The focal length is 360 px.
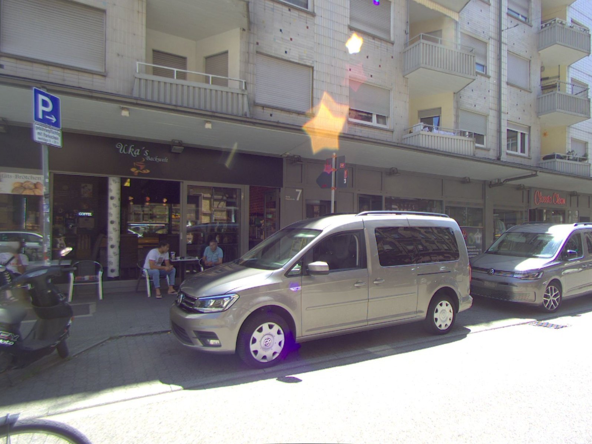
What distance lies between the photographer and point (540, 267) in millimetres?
7389

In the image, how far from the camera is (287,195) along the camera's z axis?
10438mm

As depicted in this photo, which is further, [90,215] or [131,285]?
[90,215]

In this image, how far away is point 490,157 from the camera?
14087 mm

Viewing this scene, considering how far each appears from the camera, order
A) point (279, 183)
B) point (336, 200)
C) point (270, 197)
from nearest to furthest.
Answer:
point (279, 183) → point (336, 200) → point (270, 197)

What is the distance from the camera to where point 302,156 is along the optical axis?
10520 millimetres

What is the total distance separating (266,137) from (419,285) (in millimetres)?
5151

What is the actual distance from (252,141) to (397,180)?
5604mm

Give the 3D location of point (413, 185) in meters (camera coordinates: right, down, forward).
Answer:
(4.18, -1.24, 12.74)

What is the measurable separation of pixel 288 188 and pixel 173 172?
3.13 meters

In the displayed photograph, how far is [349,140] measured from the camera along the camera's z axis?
30.0 feet

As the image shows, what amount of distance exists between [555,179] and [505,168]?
13.6ft

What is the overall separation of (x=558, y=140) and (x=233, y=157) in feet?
53.4

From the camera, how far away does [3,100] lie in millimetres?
6619

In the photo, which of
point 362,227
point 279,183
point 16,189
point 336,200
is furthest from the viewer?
point 336,200

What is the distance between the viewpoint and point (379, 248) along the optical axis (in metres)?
5.18

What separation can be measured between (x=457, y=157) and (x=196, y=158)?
773cm

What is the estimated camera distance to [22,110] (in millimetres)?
7119

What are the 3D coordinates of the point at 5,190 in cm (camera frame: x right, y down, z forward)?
(-568, -59, 739)

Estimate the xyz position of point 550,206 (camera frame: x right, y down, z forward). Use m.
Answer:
(12.73, -0.74, 17.74)

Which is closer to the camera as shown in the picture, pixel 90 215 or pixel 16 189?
pixel 16 189

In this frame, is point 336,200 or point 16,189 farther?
point 336,200

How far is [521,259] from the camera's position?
7716 millimetres
